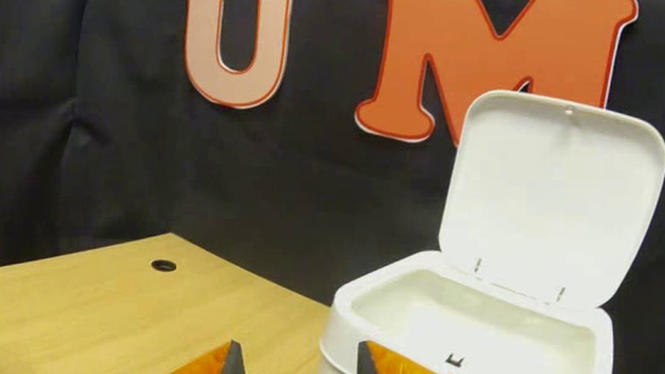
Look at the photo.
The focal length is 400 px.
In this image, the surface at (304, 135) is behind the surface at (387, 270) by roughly twelve inches.
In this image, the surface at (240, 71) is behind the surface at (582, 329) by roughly sixteen inches.
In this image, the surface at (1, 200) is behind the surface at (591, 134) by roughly sixteen inches.
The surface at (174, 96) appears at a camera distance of thirty-one inches.
